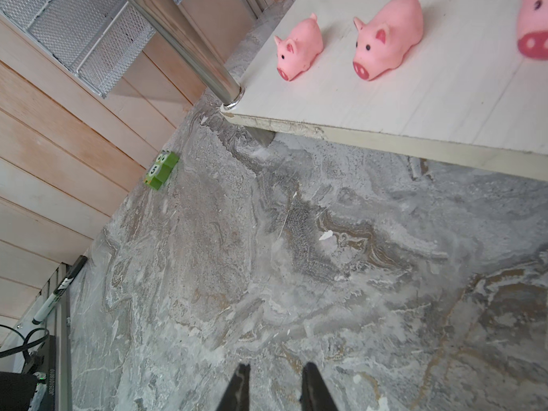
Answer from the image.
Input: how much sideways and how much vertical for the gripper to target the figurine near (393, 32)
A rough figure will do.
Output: Shift it 7 centimeters to the right and 11 centimeters up.
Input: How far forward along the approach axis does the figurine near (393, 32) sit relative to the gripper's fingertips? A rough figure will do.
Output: 13 centimeters.
